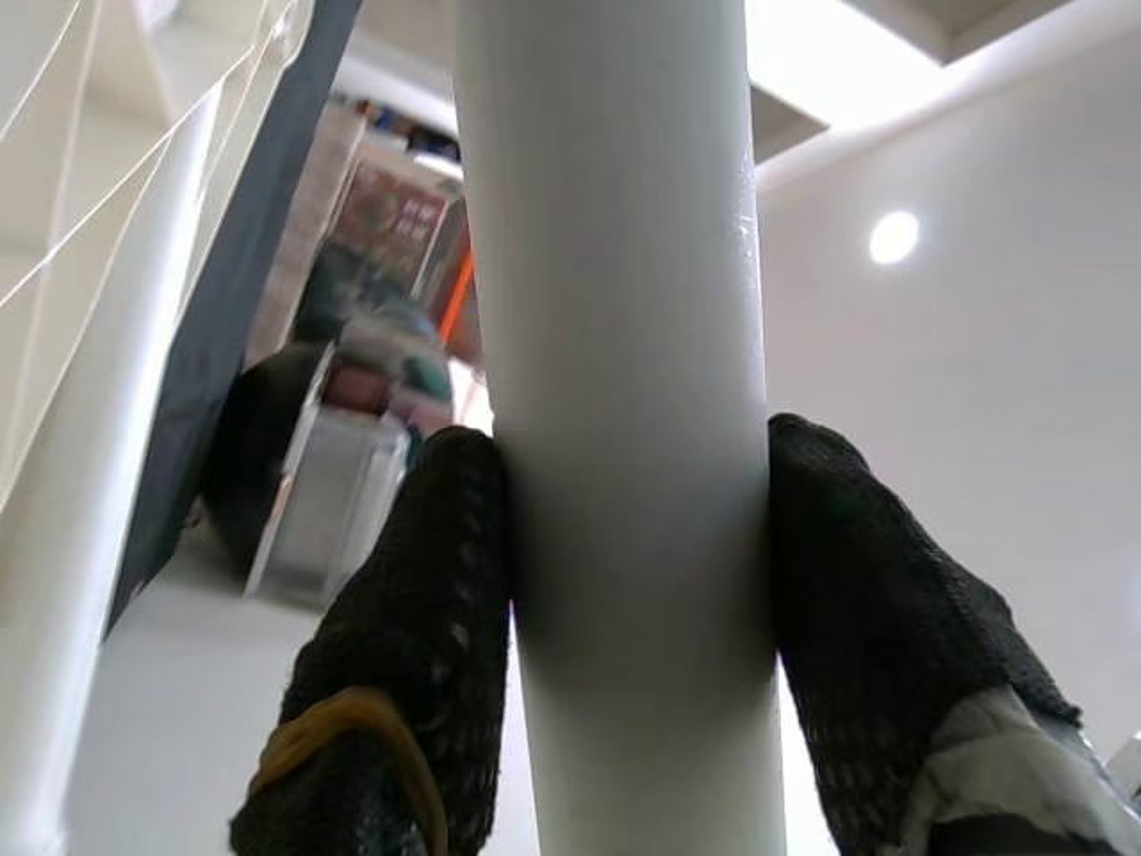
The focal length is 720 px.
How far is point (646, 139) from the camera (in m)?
0.073
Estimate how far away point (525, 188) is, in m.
0.077
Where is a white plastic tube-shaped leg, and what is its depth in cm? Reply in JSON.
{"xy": [608, 164], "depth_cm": 7.3}
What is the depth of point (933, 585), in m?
0.062
